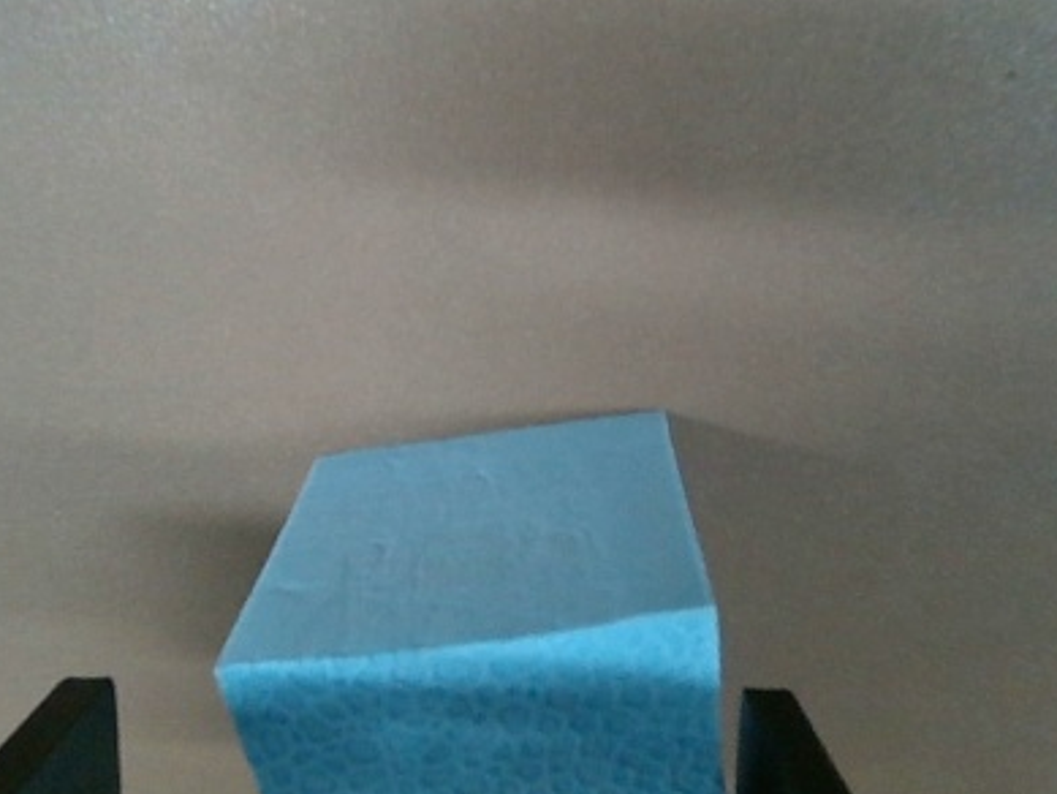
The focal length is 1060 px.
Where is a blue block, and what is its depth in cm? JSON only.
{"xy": [471, 678], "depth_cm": 12.0}
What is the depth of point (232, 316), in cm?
17.0
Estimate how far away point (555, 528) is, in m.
0.141
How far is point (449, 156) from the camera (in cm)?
16.1
